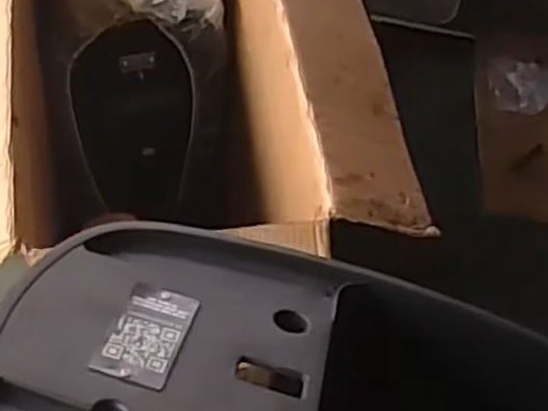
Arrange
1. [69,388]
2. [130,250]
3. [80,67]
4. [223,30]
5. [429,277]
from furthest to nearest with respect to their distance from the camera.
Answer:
[429,277], [80,67], [223,30], [130,250], [69,388]

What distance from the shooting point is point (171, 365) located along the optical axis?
42.4 centimetres

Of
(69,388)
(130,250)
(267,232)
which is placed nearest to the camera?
(69,388)

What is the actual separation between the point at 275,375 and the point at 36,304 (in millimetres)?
147

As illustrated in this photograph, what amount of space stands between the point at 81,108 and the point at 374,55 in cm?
67.5

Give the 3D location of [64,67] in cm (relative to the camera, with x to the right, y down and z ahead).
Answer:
(-33.7, -22.2, 119.5)

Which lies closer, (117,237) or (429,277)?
(117,237)

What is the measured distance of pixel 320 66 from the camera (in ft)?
3.154

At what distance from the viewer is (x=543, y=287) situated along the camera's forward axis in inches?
73.66

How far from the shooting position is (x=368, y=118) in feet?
3.166

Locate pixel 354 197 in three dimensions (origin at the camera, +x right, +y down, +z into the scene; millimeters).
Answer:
(87, -8, 865)

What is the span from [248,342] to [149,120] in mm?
990

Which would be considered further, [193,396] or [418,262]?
[418,262]

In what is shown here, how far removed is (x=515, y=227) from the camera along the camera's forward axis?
1804 mm

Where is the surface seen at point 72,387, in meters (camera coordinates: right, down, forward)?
(-0.109, 0.099, 0.396)

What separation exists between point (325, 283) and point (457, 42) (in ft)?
5.365

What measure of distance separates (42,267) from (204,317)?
0.110m

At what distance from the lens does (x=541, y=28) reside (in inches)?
78.17

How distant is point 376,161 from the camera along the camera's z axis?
36.46 inches

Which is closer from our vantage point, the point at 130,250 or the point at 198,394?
the point at 198,394

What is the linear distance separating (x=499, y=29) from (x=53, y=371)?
179.9 cm

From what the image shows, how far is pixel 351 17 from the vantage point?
1.063 meters

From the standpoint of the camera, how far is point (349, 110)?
0.948 m
